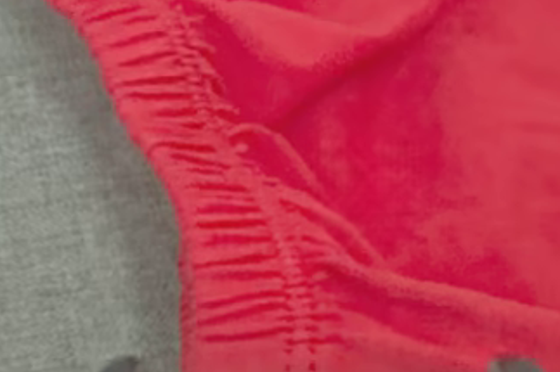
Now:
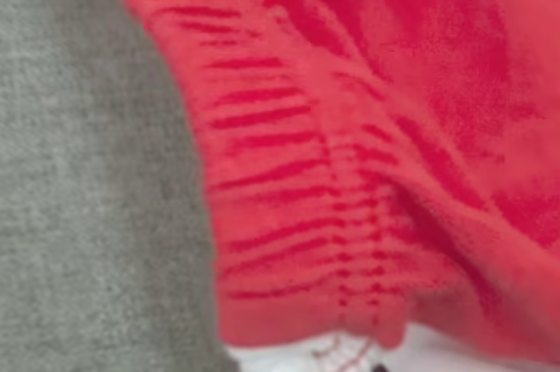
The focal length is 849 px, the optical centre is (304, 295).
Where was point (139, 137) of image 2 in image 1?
[151, 213]
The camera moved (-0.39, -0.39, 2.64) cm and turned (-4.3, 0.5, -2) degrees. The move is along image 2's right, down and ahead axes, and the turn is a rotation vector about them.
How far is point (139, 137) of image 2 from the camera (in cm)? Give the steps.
In image 1: (151, 213)
Lens distortion: small
With the camera's turn undone = (151, 213) rotated by (4.3, -0.5, 2) degrees = (146, 142)
Shift in x = 146 - 139 = 7 px, too small to triangulate
Depth: about 12.1 cm
